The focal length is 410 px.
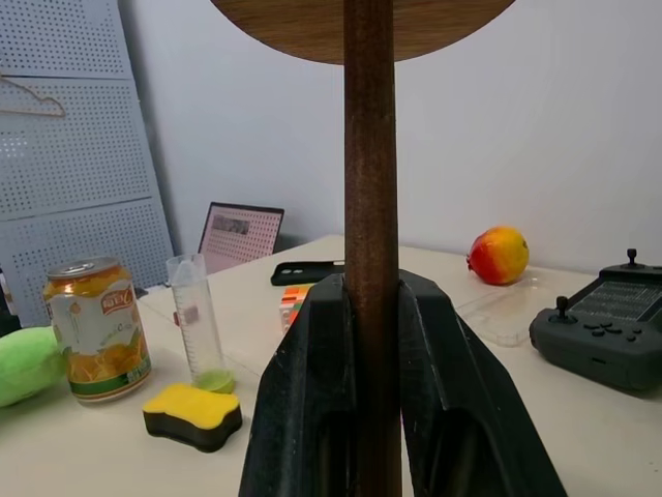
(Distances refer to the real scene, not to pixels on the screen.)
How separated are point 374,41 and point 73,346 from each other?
0.352m

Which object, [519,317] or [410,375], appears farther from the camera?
[519,317]

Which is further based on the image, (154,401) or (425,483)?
(154,401)

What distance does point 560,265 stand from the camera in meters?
0.536

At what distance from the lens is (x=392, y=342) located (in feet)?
0.269

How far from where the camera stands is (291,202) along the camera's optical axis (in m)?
0.916

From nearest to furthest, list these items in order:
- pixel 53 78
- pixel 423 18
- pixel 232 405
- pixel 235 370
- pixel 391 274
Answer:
pixel 391 274, pixel 423 18, pixel 232 405, pixel 235 370, pixel 53 78

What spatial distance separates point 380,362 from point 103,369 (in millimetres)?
336

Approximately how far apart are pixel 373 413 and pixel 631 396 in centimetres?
31.0

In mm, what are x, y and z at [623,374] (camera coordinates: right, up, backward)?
(210, -92, -285)

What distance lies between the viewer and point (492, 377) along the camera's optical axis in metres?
0.063

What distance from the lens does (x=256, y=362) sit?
1.285 ft

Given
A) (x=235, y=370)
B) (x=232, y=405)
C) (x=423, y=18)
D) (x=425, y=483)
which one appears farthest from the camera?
(x=235, y=370)

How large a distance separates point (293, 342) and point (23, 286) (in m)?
1.433

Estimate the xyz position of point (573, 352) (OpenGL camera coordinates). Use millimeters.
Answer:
(191, -84, -312)

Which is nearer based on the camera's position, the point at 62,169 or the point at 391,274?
the point at 391,274

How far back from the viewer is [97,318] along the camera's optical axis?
0.331 metres

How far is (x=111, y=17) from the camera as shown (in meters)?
1.247

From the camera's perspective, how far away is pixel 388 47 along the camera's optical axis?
0.091m

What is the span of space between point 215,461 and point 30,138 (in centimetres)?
126.2

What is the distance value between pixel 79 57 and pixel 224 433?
1.343m

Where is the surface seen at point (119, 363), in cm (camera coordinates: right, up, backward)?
(-18.1, -10.2, -34.4)

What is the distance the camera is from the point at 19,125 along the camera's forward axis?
1.125 m
